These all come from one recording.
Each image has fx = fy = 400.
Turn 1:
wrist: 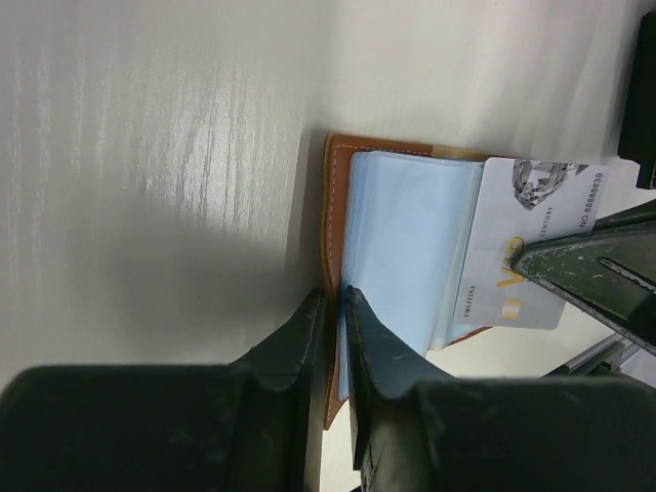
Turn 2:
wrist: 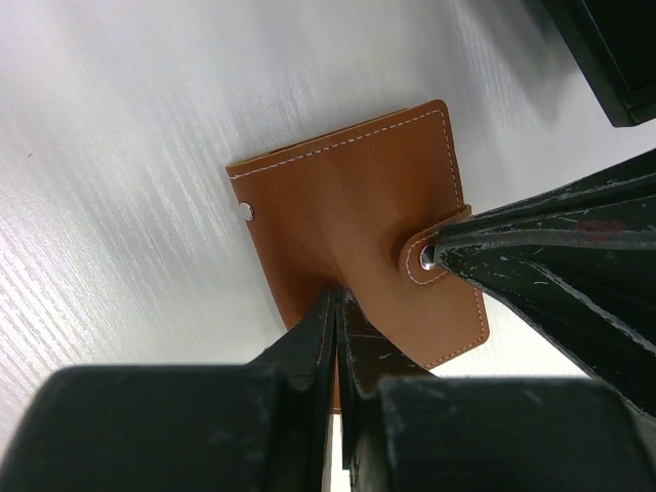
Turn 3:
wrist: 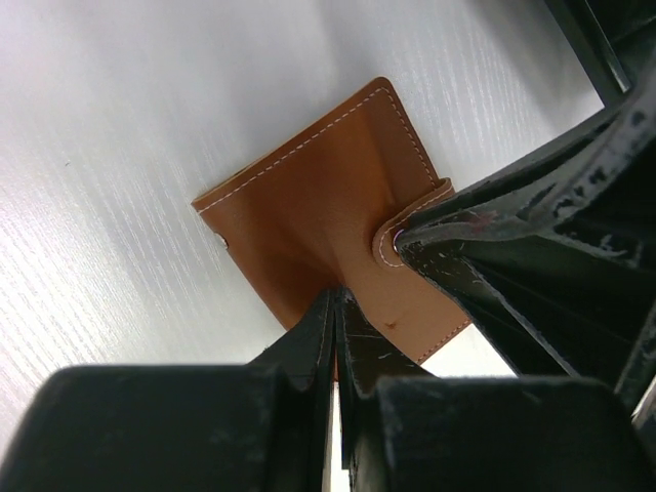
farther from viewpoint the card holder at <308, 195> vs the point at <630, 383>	the card holder at <308, 195>
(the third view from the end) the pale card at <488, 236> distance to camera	180 millimeters
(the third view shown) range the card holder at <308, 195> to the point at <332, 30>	57 millimeters
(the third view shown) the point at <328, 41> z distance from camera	138 millimeters
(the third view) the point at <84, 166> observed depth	124 millimeters
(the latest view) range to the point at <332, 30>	137 millimeters
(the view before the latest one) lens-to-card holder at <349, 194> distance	140 millimeters
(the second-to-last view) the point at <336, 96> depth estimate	142 millimeters
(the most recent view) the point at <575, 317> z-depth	88 millimeters
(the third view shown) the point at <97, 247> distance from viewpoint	131 millimeters
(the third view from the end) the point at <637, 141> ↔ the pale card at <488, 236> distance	196 millimeters
